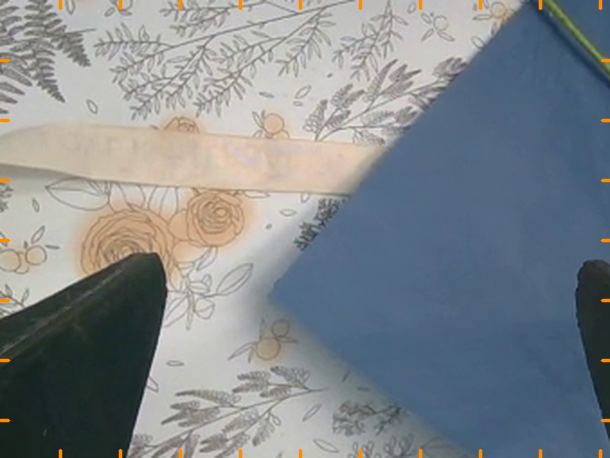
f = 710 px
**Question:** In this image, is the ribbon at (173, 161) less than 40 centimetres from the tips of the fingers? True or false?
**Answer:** true

